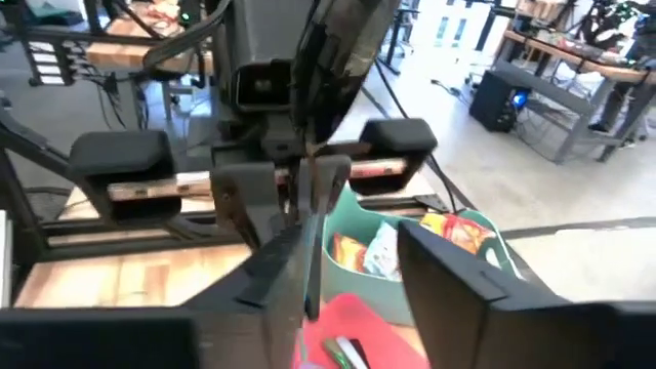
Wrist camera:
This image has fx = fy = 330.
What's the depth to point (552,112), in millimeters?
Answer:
3255 millimeters
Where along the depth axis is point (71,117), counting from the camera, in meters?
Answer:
2.36 meters
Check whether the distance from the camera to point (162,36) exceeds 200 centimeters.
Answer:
nope
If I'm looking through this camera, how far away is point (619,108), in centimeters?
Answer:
305 centimeters
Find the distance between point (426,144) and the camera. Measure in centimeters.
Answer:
20 centimeters
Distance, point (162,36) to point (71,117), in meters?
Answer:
1.45 meters
